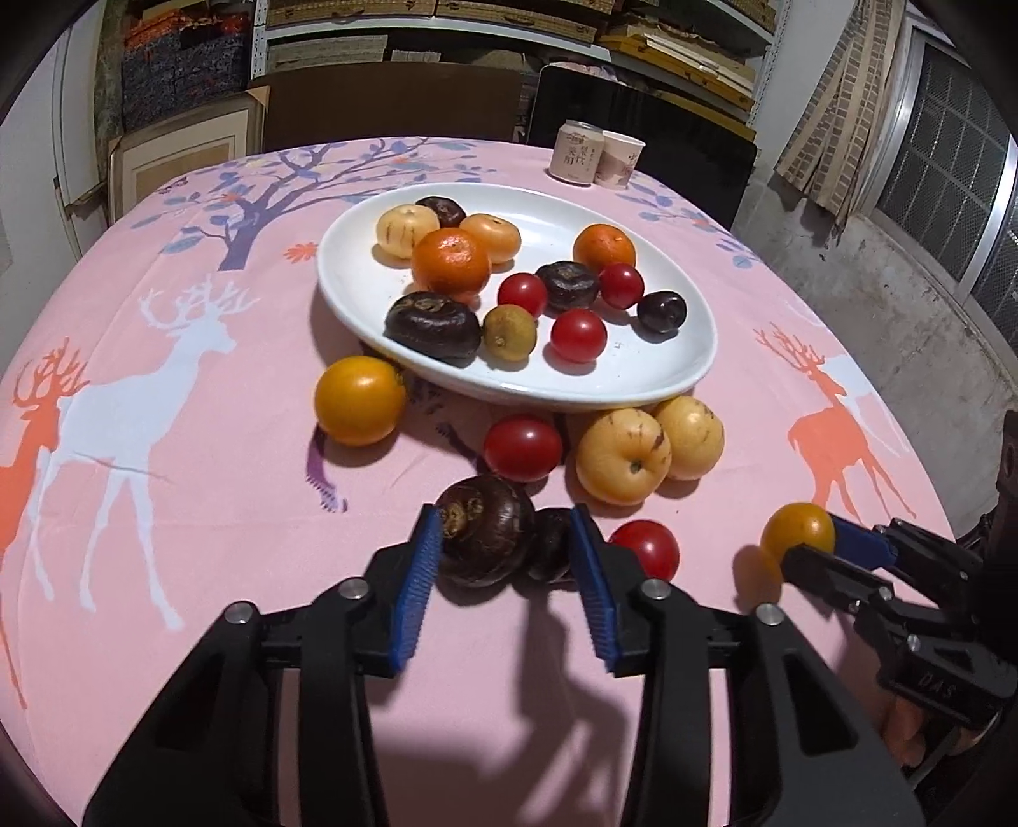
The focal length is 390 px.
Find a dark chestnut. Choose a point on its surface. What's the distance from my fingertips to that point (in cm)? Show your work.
Where the fingertips would meet: pixel (502, 521), depth ≈ 13.1 cm
Dark chestnut: pixel (436, 326), depth ≈ 16.9 cm
Forward = object depth - fingertip depth = 16.9 - 13.1 = 3.8 cm
Right of the fingertips ≈ -2.9 cm
Down from the fingertips ≈ -7.6 cm
Total distance = √(forward² + right² + down²) = √(3.8² + (-2.9)² + (-7.6)²) = 9.0 cm
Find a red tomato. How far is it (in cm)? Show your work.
Pixel: (521, 449)
Opposite edges: (486, 436), (561, 461)
Size in the image = √((561 - 486)² + (461 - 436)²) = 79 px
Actual size ≈ 3.1 cm
Depth = focal length × actual size / size in the image = 390 × 3.1 / 79 = 15.3 cm
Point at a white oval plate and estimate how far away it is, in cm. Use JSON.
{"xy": [634, 371], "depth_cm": 21.3}
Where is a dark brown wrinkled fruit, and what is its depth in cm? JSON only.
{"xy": [485, 512], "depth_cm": 11.7}
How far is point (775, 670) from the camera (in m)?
0.047
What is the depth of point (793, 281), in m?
1.201
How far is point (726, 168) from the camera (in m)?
1.160
